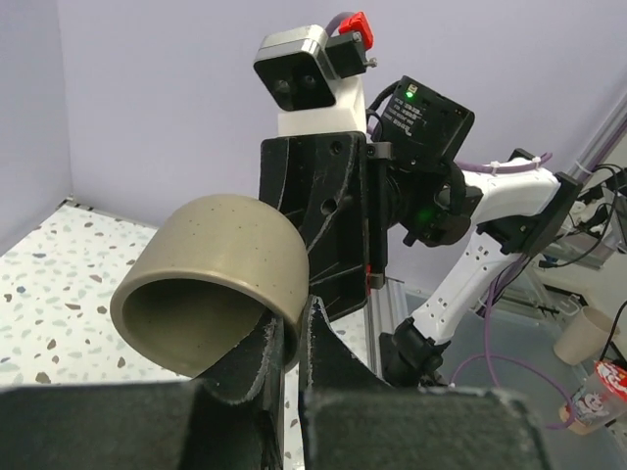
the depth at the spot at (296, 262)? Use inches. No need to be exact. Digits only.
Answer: 5
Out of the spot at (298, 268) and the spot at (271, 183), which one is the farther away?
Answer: spot at (271, 183)
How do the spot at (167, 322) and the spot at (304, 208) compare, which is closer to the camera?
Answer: spot at (167, 322)
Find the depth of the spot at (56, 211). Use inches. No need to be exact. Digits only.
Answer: 32
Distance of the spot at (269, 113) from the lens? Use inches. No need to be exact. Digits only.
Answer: 30
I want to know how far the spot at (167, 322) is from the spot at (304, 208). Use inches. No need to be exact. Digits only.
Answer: 4
